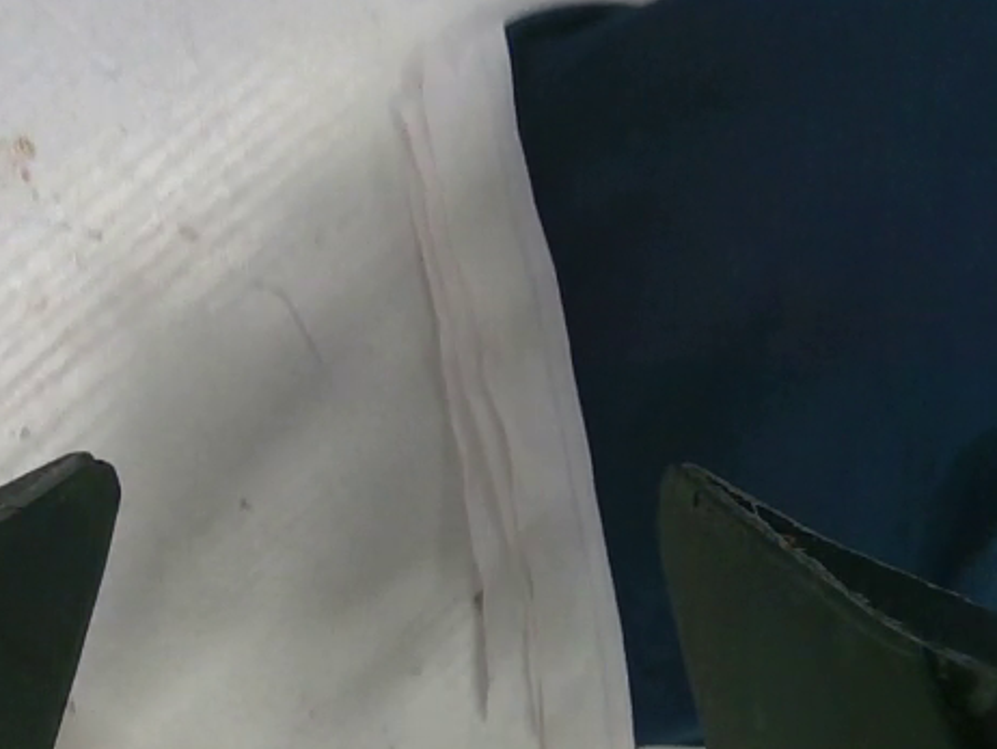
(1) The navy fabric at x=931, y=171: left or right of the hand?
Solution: Right, as far as I can tell.
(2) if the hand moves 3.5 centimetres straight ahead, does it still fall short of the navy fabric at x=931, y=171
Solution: Yes.
